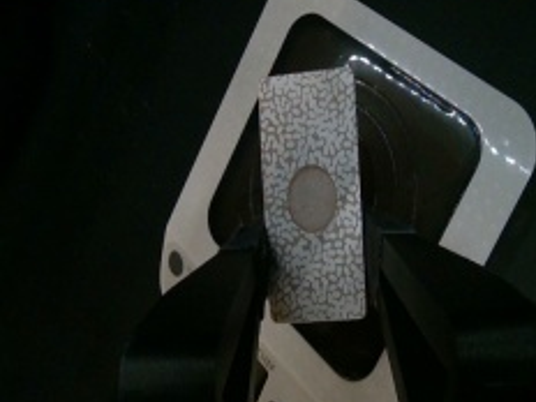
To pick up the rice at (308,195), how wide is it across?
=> I'd put it at 1.4 inches.
